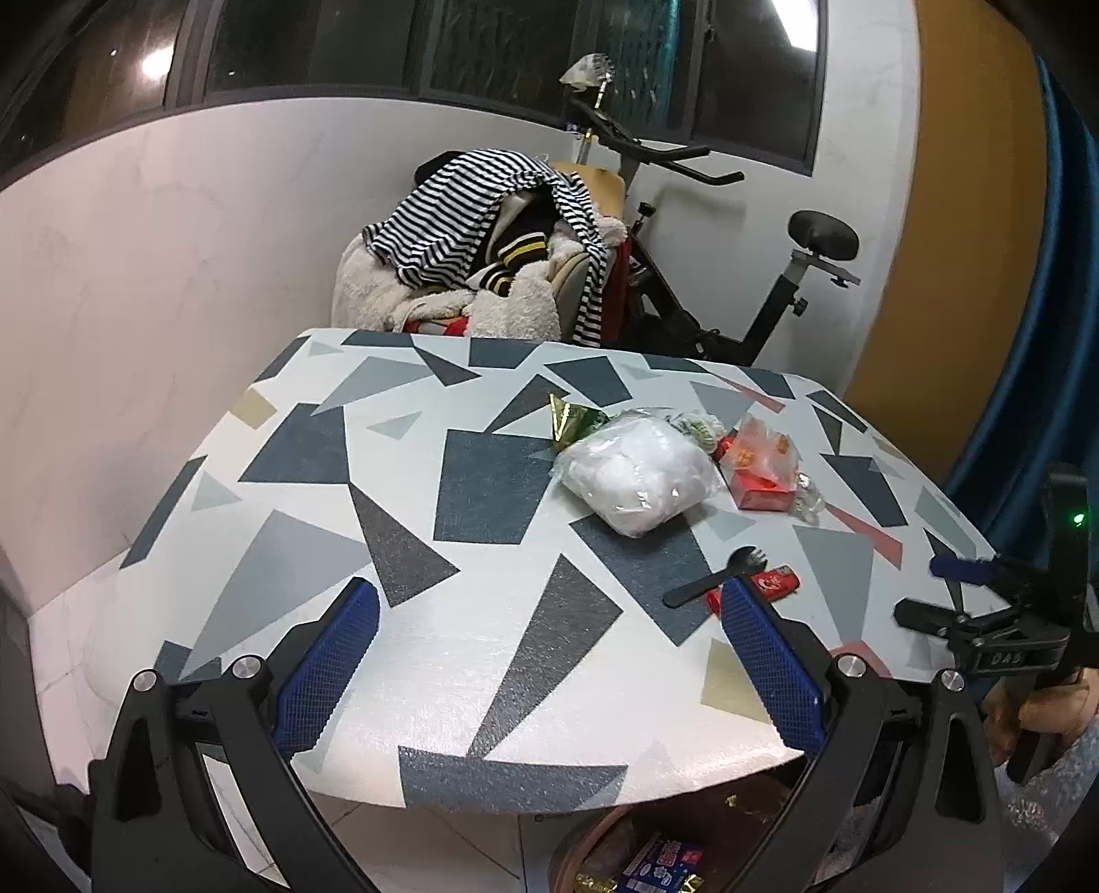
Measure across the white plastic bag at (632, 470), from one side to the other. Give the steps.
Real size ≈ 8.9 cm
Edges: (604, 425), (664, 521)
Apparent size = √((664 − 604)² + (521 − 425)²) = 113 px
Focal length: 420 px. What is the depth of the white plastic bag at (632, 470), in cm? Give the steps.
Distance = focal length × real size ÷ apparent size = 420 × 8.9 ÷ 113 = 33.1 cm
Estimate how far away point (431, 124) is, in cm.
89.4
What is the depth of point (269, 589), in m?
0.233
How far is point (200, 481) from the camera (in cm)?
29.5
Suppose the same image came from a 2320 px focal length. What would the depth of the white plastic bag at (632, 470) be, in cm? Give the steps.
Distance = focal length × real size ÷ apparent size = 2320 × 8.9 ÷ 113 = 182.7 cm
